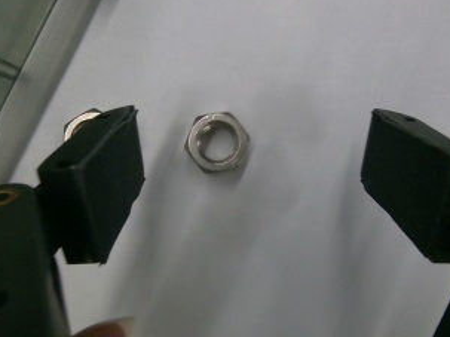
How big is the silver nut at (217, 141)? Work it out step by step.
Physical size ≈ 2.3 cm
Opposite edges: (184, 146), (249, 137)
Size in the image = √((249 − 184)² + (146 − 137)²) = 66 px
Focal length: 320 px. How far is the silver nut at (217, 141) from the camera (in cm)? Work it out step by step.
Depth = focal length × physical size / size in the image = 320 × 2.3 / 66 = 11.2 cm
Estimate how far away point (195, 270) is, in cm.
12.3
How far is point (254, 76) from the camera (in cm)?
12.5
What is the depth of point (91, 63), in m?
0.122
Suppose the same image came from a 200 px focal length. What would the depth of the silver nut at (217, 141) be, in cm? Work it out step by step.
Depth = focal length × physical size / size in the image = 200 × 2.3 / 66 = 7.0 cm
